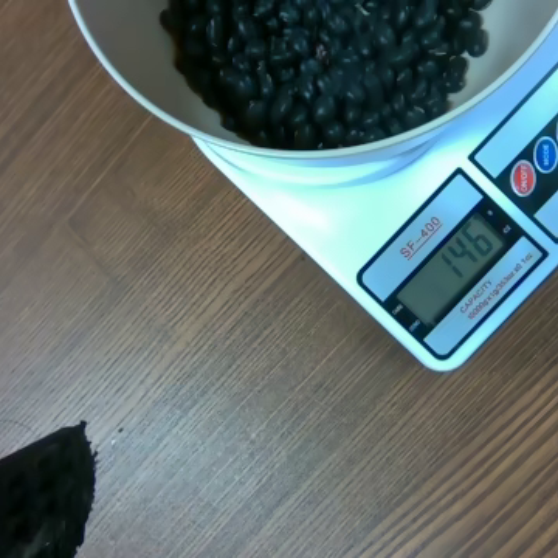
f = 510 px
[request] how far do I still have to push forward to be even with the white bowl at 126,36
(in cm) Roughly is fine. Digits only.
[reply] 13
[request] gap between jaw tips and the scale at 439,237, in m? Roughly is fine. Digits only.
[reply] 0.14
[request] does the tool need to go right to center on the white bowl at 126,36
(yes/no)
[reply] no
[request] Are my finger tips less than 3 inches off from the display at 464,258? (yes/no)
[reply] no
